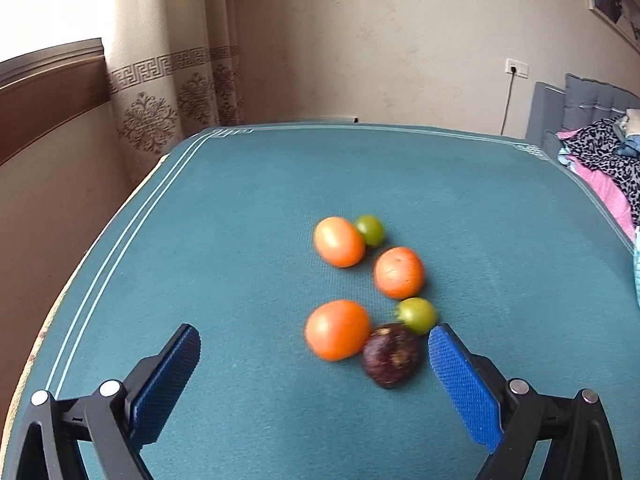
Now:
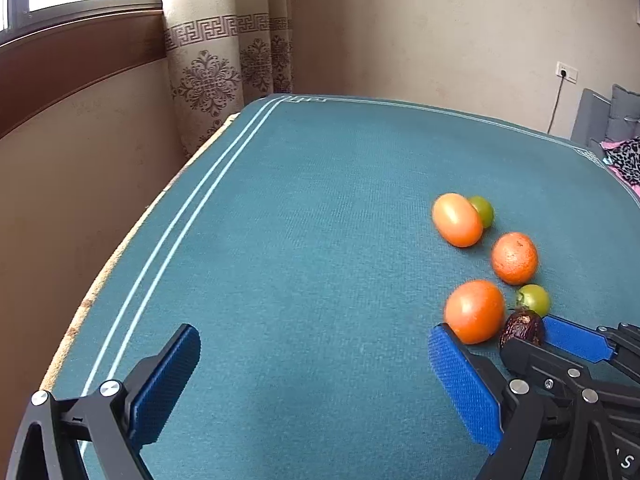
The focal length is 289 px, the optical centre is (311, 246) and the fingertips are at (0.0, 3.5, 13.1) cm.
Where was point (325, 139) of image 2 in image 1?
[237, 174]
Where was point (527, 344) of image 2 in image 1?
[380, 360]
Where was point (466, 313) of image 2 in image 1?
[322, 333]
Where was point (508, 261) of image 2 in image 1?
[386, 277]
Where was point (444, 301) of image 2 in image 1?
[306, 321]
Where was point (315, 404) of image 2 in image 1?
[194, 411]
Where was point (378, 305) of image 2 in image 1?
[252, 327]
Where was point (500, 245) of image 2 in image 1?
[380, 262]
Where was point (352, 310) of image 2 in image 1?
[228, 332]
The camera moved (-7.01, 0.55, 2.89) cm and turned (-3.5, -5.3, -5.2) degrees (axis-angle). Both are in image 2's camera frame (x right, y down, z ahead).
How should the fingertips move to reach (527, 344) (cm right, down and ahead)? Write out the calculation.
In image 1: (380, 360)
Lens distortion: too large to triangulate
Estimated depth: about 11.2 cm
Right of the camera: about 11.1 cm
Down from the camera: about 5.0 cm
Offset = (right, down, depth) - fingertips = (11.1, 5.0, 11.2) - (0.0, 3.5, 13.1) = (11.1, 1.5, -1.9) cm
Between the fingers? no
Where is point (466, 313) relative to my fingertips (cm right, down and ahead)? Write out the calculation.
In image 1: (322, 333)
Lens distortion: too large to triangulate
Estimated depth: about 14.0 cm
Right of the camera: about 8.5 cm
Down from the camera: about 3.7 cm
Offset = (right, down, depth) - fingertips = (8.5, 3.7, 14.0) - (0.0, 3.5, 13.1) = (8.5, 0.2, 0.9) cm
Between the fingers? no
